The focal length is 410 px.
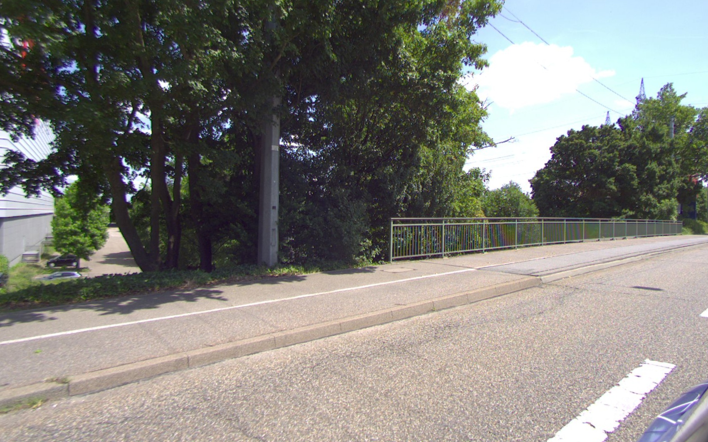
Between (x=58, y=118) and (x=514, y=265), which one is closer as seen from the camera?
(x=58, y=118)

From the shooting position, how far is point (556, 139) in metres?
46.6

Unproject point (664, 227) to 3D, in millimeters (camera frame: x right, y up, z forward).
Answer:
(23659, -447, 32462)

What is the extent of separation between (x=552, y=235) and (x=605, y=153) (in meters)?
28.0

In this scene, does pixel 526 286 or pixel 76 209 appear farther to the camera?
pixel 76 209

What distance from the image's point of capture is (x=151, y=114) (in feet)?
29.8

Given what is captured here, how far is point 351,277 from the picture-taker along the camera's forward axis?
8752 mm

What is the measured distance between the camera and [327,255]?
10895mm

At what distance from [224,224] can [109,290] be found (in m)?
5.78

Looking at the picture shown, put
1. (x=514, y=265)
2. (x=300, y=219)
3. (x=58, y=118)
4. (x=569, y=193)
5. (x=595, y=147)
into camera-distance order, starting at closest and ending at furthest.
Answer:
1. (x=58, y=118)
2. (x=300, y=219)
3. (x=514, y=265)
4. (x=595, y=147)
5. (x=569, y=193)

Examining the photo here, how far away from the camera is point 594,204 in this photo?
146 feet

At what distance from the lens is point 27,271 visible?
43.5 m

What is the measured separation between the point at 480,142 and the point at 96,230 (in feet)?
155

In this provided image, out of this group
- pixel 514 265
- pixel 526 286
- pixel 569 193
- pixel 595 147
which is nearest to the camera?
pixel 526 286

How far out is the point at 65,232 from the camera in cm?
4627

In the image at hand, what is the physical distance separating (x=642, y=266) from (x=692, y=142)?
40.2 metres

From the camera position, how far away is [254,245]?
34.8ft

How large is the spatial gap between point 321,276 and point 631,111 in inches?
2193

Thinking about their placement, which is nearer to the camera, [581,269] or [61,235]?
[581,269]

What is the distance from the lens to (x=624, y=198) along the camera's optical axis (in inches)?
1618

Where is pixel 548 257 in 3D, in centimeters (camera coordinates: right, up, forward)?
(609, -109, 1324)

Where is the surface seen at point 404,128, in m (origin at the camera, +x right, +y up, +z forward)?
(1.49, 2.69, 12.38)

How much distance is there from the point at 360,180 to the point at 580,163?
130ft
